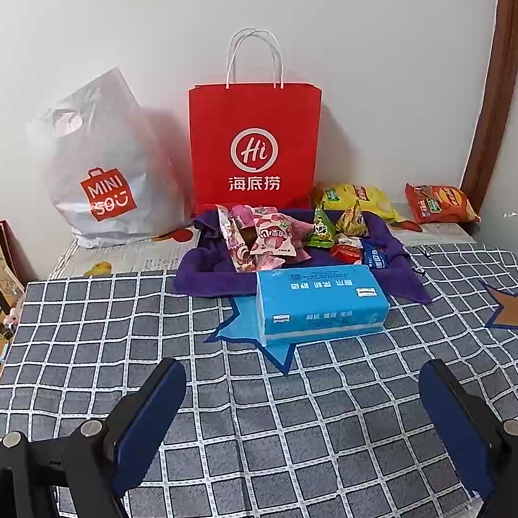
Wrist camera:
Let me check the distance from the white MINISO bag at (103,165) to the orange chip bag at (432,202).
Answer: distance from the white MINISO bag at (103,165) to the orange chip bag at (432,202) is roughly 697 millimetres
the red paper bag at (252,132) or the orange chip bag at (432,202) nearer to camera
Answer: Of the red paper bag at (252,132) and the orange chip bag at (432,202), the lower depth value goes to the red paper bag.
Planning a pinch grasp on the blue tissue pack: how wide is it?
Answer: The breadth of the blue tissue pack is about 93 millimetres.
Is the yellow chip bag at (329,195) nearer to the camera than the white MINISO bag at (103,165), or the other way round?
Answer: Of the white MINISO bag at (103,165) and the yellow chip bag at (329,195), the shallower in depth is the white MINISO bag.
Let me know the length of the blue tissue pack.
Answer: The true length of the blue tissue pack, not its pixel size, is 158 millimetres.
